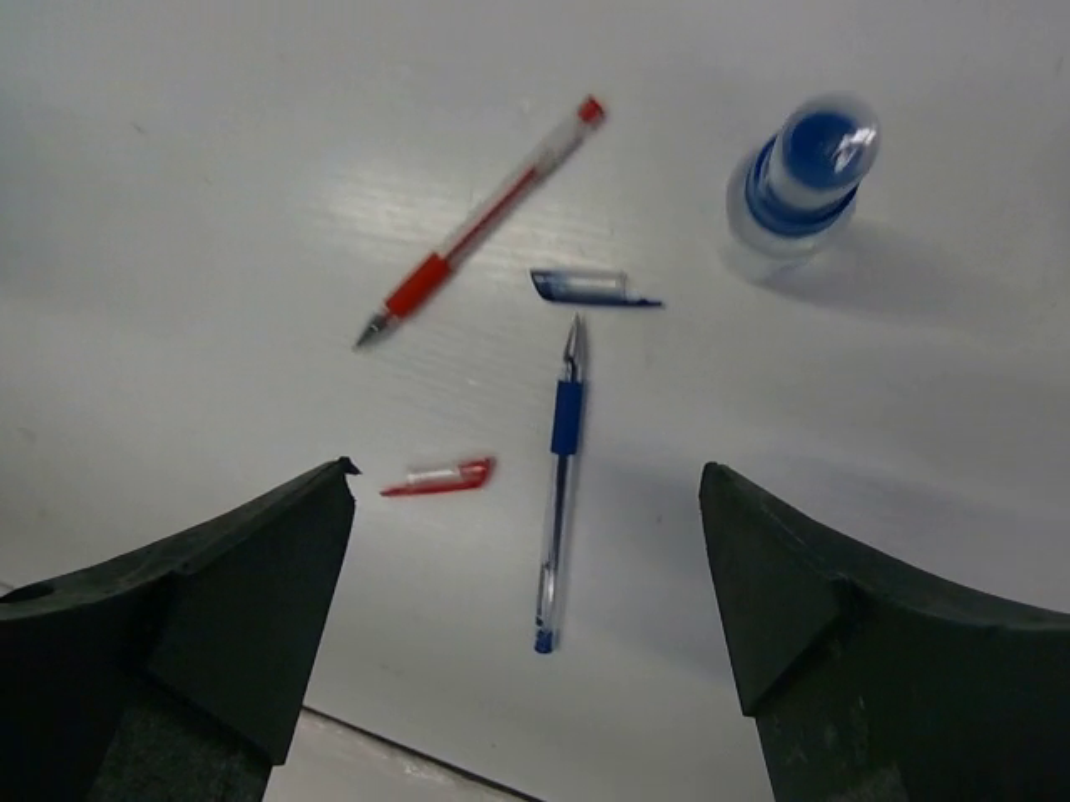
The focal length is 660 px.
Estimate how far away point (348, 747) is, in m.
0.295
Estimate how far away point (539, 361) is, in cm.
26.2
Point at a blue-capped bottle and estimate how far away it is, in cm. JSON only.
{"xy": [793, 191], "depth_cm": 12.6}
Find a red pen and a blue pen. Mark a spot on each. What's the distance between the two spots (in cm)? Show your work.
Red pen: pixel (565, 137), depth ≈ 25.0 cm
Blue pen: pixel (570, 385), depth ≈ 25.6 cm
Gap across the image ≈ 9.5 cm
Depth gap = 25.6 - 25.0 = 0.6 cm
Distance = √(gap across the image² + depth gap²) = √(9.5² + 0.6²) = 9.5 cm
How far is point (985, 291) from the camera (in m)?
0.226
